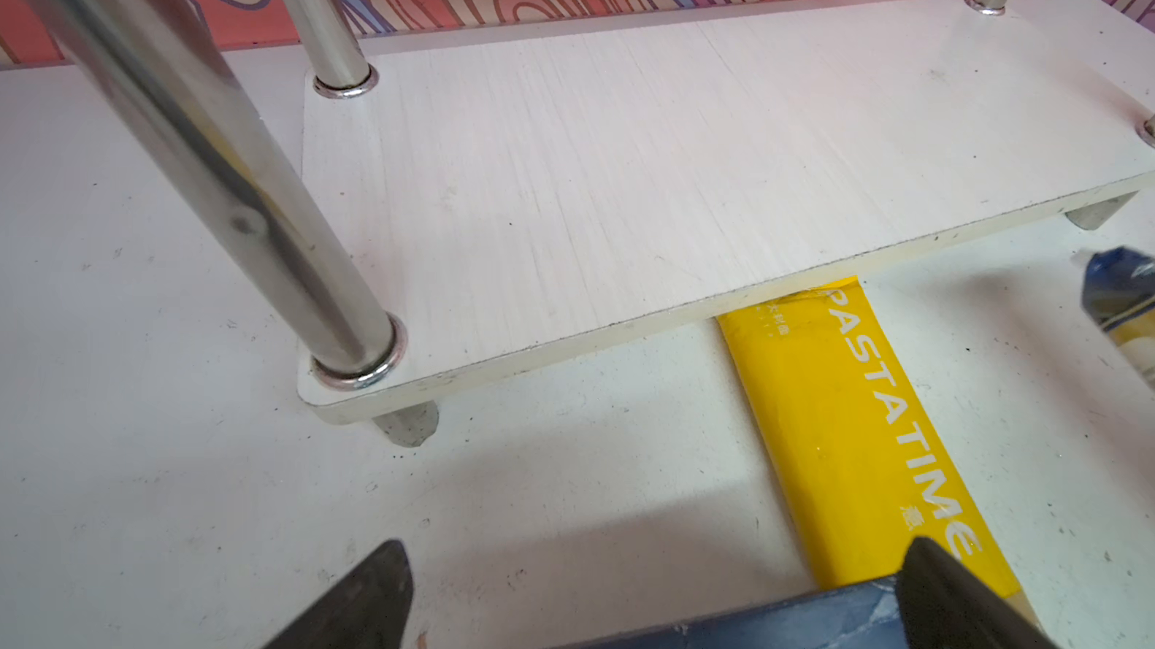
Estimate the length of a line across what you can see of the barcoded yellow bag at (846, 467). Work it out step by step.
Actual span ≈ 7.4 cm
Endpoints: (787, 499), (930, 422)
Span in the image = sqrt((930 - 787)^2 + (499 - 422)^2) = 162 px
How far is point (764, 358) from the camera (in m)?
0.24
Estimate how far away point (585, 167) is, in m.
0.24
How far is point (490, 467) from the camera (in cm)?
22.1
